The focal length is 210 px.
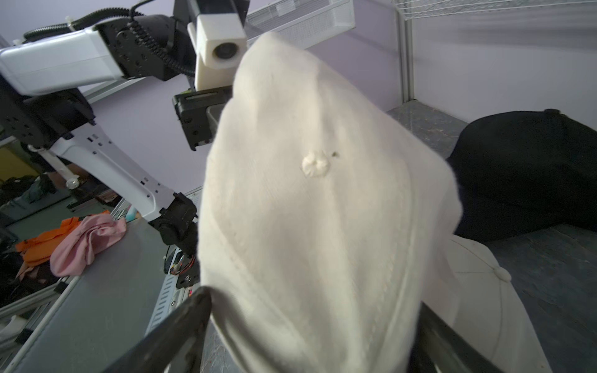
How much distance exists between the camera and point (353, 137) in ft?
0.261

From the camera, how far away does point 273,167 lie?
0.080 m

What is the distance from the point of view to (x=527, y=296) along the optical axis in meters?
0.263

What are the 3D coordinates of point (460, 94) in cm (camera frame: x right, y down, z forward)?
(42.2, -21.1, 54.8)

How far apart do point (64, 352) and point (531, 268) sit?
892 mm

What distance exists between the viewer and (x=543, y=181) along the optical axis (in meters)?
0.278

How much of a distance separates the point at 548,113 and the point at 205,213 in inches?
18.34

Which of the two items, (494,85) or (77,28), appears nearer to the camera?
(77,28)

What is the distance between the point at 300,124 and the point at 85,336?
0.723 metres

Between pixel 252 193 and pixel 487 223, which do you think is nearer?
pixel 252 193

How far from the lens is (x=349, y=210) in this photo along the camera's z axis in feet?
0.241

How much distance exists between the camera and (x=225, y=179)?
0.259ft

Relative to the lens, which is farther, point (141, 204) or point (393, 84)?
point (393, 84)

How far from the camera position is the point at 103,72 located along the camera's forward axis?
0.255 m

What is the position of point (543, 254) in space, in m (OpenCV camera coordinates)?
(0.336, 0.094, 0.288)

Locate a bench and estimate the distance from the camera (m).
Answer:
[97, 307], 0.533 m

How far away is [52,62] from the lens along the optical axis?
25.7cm
